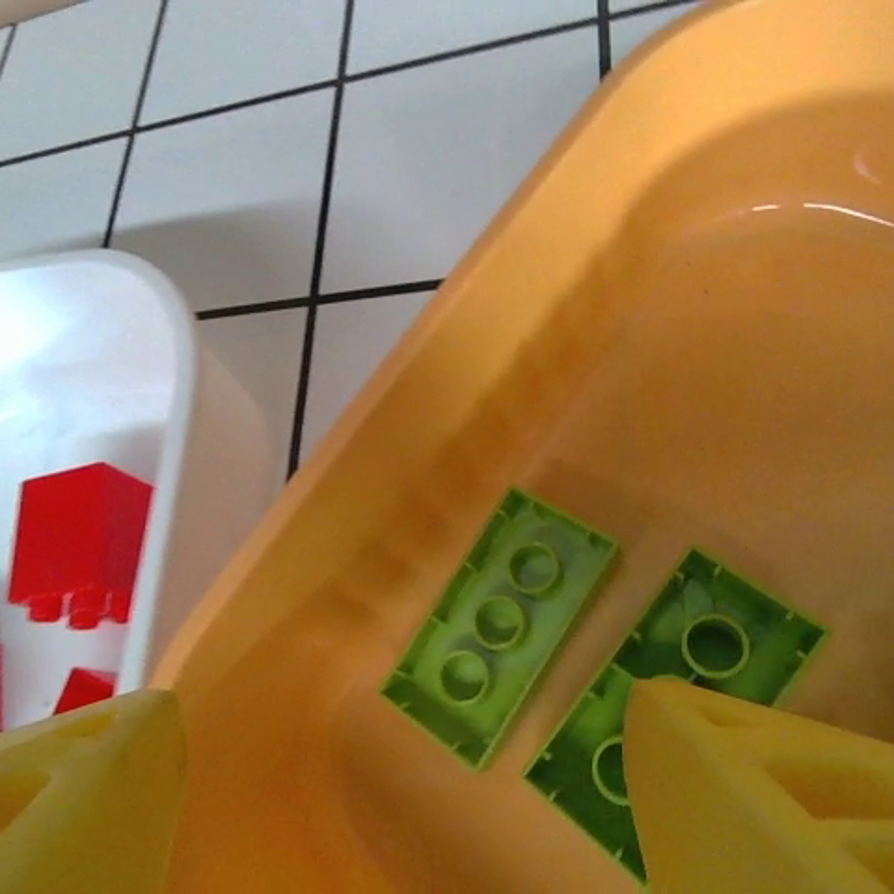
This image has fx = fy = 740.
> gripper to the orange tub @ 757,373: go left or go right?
right
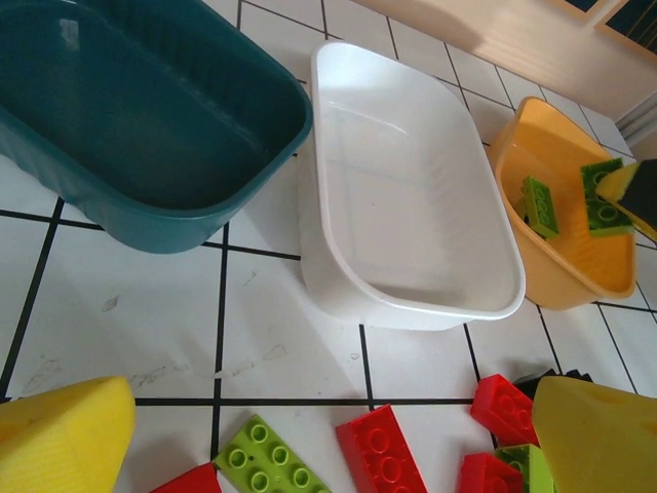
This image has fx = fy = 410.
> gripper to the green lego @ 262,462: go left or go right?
left
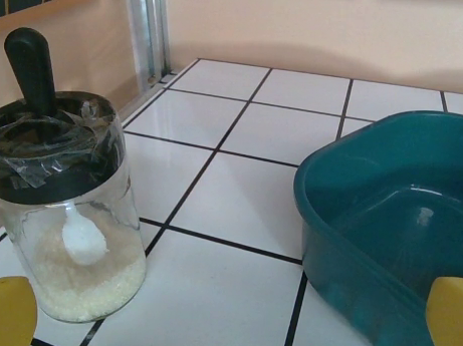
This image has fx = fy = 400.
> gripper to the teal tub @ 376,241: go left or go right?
right
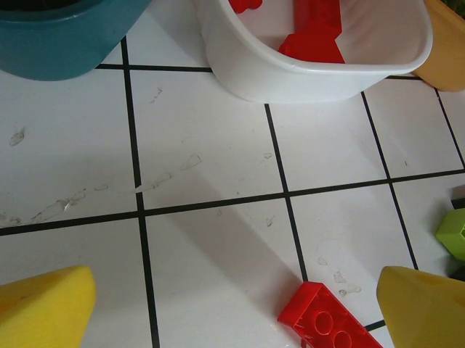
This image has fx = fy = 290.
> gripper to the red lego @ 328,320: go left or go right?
right
